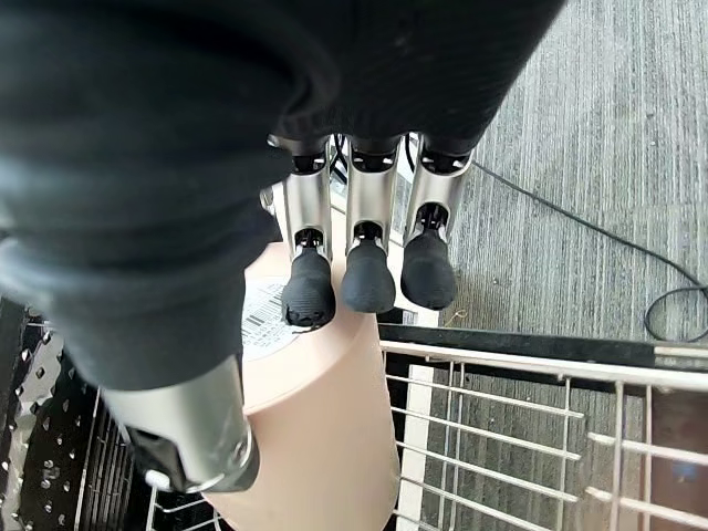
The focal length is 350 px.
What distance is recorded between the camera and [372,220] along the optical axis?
0.146 meters

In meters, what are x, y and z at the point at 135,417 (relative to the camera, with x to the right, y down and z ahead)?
(-0.037, 0.025, 0.065)

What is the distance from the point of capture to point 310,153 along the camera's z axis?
0.126m

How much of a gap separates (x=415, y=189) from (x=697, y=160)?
2.184 feet

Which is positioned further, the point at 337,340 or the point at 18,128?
the point at 337,340

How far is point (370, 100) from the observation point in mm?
70

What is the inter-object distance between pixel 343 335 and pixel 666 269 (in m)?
0.623

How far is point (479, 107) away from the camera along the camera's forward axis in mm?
79

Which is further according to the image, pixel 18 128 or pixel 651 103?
pixel 651 103

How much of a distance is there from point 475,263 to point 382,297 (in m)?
0.615

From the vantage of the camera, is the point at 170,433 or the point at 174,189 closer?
the point at 174,189

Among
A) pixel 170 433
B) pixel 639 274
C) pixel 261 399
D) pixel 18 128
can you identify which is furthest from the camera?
pixel 639 274

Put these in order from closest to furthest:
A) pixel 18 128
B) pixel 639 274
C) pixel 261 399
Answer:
pixel 18 128 → pixel 261 399 → pixel 639 274

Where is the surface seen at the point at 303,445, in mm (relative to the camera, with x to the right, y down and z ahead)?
(-13, 61, 133)

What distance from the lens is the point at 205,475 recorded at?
0.079m

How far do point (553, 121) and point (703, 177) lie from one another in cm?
25.1

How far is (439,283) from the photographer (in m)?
0.120

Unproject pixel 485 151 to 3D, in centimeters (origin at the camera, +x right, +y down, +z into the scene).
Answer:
(30.8, -27.6, 72.9)

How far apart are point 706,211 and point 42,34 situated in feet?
2.437

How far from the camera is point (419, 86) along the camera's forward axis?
6.8 cm

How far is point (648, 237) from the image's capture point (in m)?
0.539

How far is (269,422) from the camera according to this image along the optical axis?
12.2 centimetres

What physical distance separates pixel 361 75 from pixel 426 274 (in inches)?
2.91
